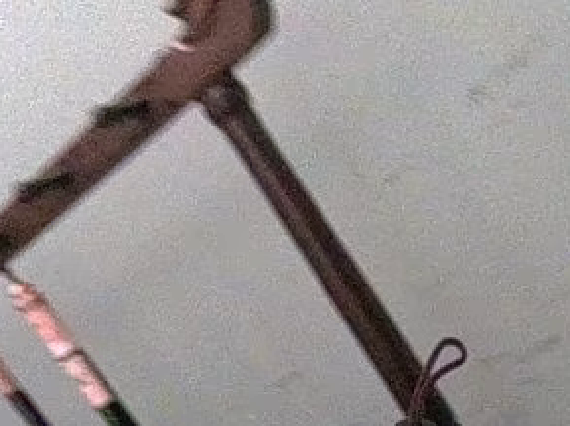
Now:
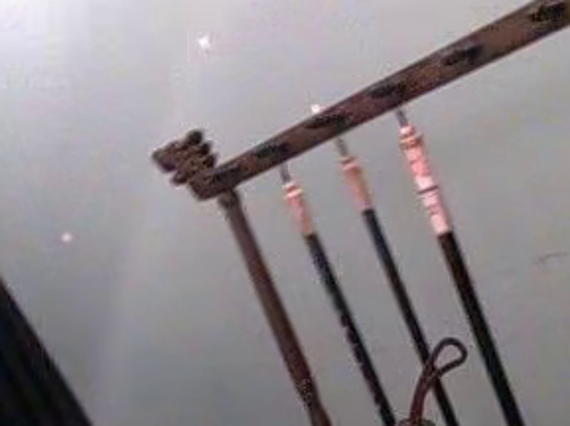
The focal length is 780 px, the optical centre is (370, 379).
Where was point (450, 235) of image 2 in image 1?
[116, 406]
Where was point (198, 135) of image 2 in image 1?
out of view
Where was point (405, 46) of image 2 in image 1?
hidden
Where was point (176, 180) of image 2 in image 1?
out of view
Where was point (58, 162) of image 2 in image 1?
out of view
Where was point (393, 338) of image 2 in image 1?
out of view
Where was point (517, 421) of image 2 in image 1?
out of view
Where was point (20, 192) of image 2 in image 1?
out of view
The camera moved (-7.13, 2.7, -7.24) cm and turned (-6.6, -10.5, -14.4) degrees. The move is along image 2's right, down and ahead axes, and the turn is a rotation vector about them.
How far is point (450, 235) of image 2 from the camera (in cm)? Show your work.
Same point in image 1: (116, 406)
Lens distortion: small
Without the rotation = (116, 406) rotated by (6.6, 10.5, 14.4) degrees = (277, 273)
Parallax in x = 277 - 450 = -173 px
Pixels from centre = 277 - 370 = -93 px
Depth = (focal length * move right - pixels from centre * move ahead) / parallax = (780 * (-7.13) - (-93) * (-7.24)) / (-173) = (-5561.4 - 673.32) / (-173) = -6234.72 / (-173) = 36.0 cm
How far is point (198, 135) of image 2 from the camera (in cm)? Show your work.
Same point in image 1: out of view, so can't triangulate
Estimated depth ~ 45.3 cm
